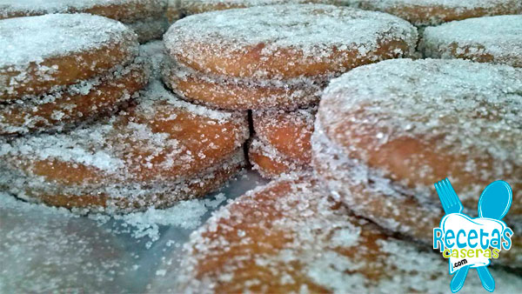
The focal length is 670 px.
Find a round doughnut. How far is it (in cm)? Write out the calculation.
Location: (286, 41)
Opposite edges: (166, 44), (415, 36)
Size in pixels = √((415 - 166)² + (44 - 36)²) = 249 px
Actual size ≈ 6.9 cm
Depth = focal length · actual size / size in pixels = 670 · 6.9 / 249 = 18.6 cm
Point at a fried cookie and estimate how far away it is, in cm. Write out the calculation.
Location: (419, 139)
Opposite edges: (313, 150), (520, 130)
Size in pixels = √((520 - 313)² + (150 - 130)²) = 208 px
Actual size ≈ 4.5 cm
Depth = focal length · actual size / size in pixels = 670 · 4.5 / 208 = 14.5 cm
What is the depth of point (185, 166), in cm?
17.9
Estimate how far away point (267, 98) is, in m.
0.181
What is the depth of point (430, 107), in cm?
14.9
